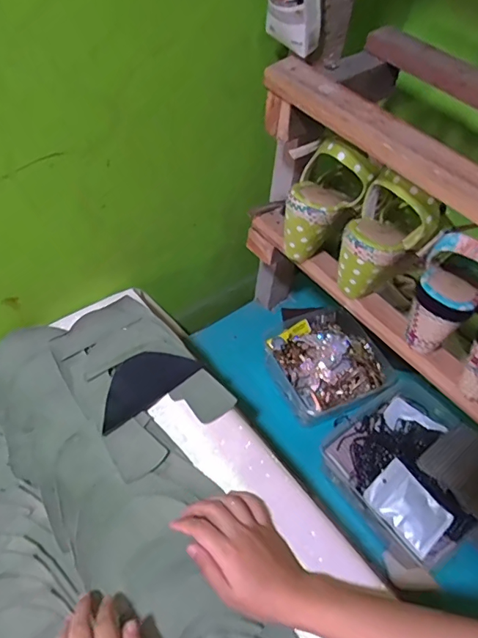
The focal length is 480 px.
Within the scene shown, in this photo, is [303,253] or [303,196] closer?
[303,196]

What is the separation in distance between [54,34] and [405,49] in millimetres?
381

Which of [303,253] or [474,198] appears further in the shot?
[303,253]

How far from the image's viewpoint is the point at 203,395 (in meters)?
0.58

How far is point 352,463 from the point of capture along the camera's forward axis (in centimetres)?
64.6

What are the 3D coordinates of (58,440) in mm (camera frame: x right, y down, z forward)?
(-204, 137, 544)

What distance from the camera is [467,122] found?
688 millimetres

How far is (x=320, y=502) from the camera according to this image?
66.0 cm

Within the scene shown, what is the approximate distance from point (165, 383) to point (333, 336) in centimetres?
29.4

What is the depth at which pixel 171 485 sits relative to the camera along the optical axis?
529 millimetres

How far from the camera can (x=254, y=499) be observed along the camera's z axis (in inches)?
19.85

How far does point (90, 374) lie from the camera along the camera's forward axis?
59.7cm

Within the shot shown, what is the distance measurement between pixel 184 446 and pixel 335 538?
0.626ft

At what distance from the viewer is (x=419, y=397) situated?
72.1 centimetres

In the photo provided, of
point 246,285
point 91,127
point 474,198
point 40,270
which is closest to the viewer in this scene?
point 474,198

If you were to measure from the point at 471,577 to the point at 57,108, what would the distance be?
0.73 meters

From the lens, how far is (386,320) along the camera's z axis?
54.6 cm

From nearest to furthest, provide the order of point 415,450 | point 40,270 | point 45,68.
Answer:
point 45,68
point 40,270
point 415,450

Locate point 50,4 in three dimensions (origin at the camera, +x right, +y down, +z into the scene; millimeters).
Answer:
(-161, -269, 412)

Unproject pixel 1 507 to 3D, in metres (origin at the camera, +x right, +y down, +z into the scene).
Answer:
(-0.244, 0.193, 0.496)

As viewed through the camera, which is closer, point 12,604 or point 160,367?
point 12,604

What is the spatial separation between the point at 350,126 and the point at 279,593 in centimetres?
42.3

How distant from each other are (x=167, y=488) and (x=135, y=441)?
0.06 m
